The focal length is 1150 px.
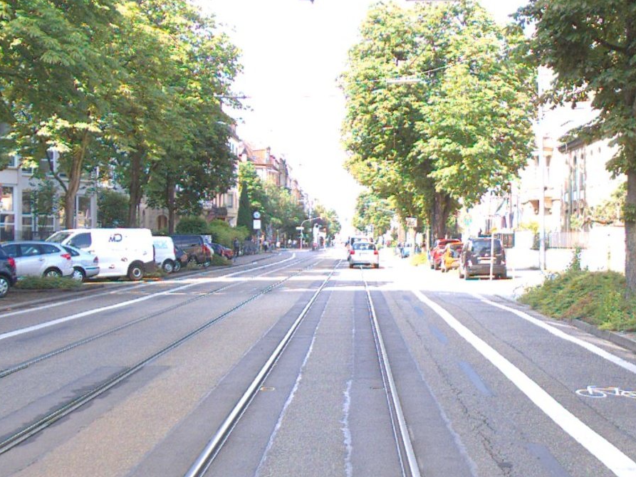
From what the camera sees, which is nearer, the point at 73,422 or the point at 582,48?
the point at 73,422

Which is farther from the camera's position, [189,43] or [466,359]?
[189,43]

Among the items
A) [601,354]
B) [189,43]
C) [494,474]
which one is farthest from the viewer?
[189,43]

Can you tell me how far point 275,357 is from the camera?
1624cm

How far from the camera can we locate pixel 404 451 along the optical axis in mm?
8850

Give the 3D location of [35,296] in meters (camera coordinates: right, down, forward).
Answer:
(-8.32, 1.63, 34.52)

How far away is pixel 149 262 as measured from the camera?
150 feet

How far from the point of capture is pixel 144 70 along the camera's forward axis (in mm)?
45088

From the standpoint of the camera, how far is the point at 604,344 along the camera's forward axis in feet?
63.8

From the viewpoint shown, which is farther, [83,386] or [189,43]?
[189,43]

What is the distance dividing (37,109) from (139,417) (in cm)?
2998

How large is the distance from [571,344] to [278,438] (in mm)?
10547

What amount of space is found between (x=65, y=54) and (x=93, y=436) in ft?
73.0

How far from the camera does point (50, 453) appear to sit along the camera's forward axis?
28.8 ft

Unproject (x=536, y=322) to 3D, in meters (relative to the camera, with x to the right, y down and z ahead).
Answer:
(4.59, 1.69, 23.93)

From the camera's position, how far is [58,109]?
37846 millimetres

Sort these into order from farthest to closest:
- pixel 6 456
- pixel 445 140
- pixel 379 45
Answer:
pixel 379 45 > pixel 445 140 > pixel 6 456

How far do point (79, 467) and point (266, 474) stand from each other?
1.39 meters

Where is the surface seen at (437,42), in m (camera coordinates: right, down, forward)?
(7.49, -11.67, 71.62)

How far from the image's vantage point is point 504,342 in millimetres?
18894

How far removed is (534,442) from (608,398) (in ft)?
11.2

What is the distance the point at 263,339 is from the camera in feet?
62.6

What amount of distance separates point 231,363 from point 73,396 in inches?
136
